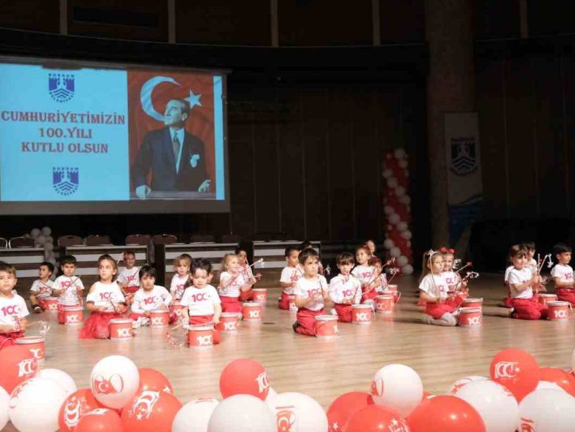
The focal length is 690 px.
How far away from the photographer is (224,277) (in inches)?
331

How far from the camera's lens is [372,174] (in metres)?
16.2

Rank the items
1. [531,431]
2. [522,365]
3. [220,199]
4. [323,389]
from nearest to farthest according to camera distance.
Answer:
1. [531,431]
2. [522,365]
3. [323,389]
4. [220,199]

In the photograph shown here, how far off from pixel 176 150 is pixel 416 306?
6.13 metres

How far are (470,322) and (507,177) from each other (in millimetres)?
9280

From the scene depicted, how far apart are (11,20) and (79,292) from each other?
6749 millimetres

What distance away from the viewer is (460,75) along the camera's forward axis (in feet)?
47.1

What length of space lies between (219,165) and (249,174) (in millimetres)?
1915

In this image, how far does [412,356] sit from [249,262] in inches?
289

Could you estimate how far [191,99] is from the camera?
44.3 ft

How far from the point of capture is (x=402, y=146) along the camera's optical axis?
1630 cm

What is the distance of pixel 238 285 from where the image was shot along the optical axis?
8.59 meters

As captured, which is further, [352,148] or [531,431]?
[352,148]

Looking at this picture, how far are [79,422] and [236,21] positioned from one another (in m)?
13.0

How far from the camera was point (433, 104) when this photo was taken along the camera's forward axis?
14.5m

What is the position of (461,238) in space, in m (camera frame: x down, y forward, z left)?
(0.46, 14.20, -3.50)

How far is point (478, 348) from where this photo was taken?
5640 millimetres

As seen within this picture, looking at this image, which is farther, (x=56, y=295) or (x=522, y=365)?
(x=56, y=295)

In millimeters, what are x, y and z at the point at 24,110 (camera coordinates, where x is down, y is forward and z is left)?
(-1837, 11860, 4574)

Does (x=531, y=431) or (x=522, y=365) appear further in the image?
(x=522, y=365)

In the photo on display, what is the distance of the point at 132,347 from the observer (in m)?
6.04

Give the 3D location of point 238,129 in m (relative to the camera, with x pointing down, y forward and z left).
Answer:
(-1.93, 15.44, 1.08)

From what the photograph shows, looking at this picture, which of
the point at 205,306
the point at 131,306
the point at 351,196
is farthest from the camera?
the point at 351,196
